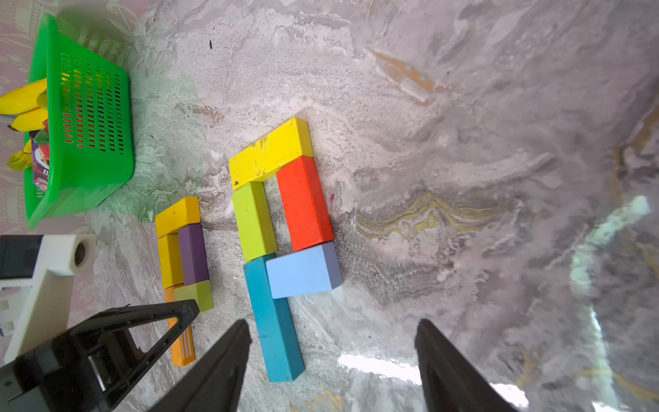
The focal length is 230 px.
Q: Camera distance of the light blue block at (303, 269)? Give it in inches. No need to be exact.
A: Maybe 7 inches.
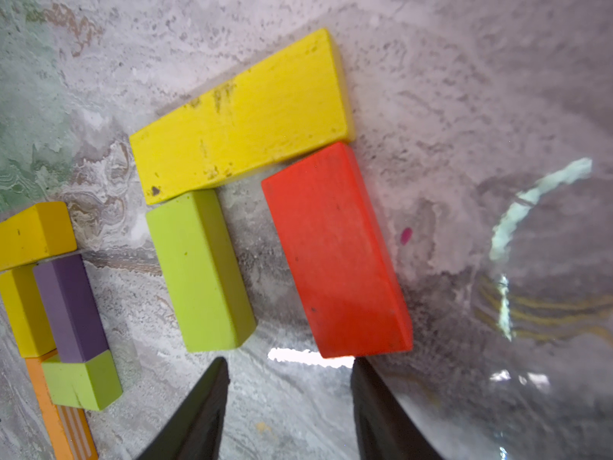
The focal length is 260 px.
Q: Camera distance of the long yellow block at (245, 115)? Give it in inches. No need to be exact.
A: Maybe 3 inches.
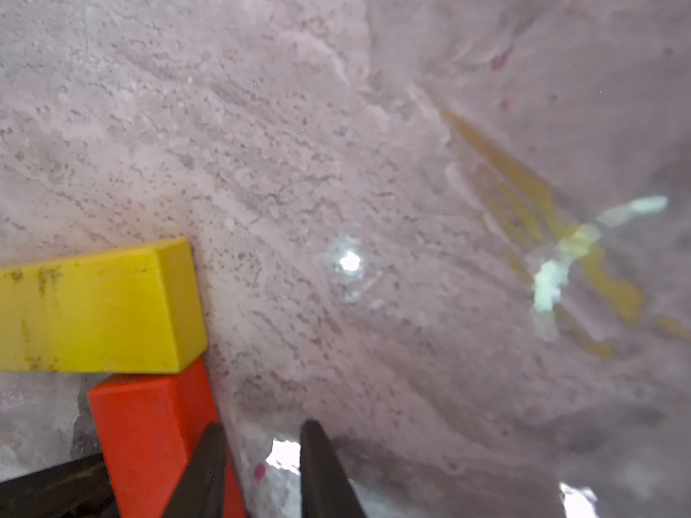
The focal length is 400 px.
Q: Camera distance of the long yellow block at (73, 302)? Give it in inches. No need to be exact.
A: Maybe 4 inches.
